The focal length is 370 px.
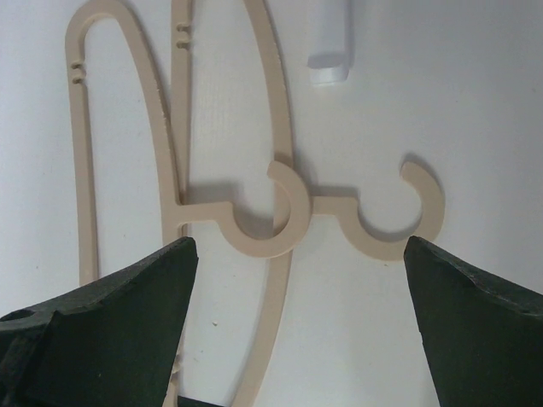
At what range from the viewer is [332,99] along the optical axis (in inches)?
11.32

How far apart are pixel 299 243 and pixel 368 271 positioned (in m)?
0.058

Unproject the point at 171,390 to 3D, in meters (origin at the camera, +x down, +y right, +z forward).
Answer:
(0.162, -0.086, 0.326)

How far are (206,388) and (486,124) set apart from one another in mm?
309

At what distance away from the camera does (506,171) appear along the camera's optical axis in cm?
24.8

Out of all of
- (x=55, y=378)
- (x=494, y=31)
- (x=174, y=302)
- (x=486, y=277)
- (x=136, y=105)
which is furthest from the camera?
(x=136, y=105)

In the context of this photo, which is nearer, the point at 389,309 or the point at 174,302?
the point at 174,302

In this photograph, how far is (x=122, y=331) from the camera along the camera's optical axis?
0.091 meters

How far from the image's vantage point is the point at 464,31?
0.257 meters

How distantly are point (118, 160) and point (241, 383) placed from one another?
0.224 meters

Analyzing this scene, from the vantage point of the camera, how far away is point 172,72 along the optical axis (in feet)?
1.087

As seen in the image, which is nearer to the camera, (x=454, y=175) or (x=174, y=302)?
(x=174, y=302)

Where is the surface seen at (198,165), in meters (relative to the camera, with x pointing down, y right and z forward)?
(-0.033, -0.062, 0.323)

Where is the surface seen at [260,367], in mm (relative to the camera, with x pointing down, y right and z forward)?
(135, -8, 303)

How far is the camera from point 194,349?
0.323 metres

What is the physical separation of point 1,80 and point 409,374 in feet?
1.534

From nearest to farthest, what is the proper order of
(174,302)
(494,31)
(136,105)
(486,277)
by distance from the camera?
(486,277) → (174,302) → (494,31) → (136,105)

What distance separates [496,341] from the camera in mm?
75

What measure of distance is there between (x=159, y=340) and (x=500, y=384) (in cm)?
9.1

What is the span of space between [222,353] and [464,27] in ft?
1.050

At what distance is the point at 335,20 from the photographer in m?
0.281

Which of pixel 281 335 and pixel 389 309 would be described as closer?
pixel 389 309

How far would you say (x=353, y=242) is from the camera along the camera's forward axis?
0.280 meters
